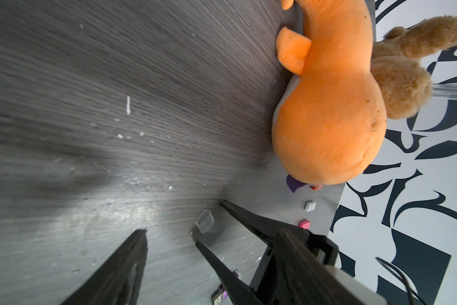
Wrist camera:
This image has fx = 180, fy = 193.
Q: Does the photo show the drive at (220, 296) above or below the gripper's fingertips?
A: In the photo, the drive at (220, 296) is below the gripper's fingertips.
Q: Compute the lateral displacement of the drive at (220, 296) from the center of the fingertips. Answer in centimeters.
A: Looks like 1.5cm to the right.
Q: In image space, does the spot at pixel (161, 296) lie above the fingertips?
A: No.
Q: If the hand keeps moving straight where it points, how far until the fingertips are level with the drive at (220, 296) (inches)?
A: Still 2.2in.
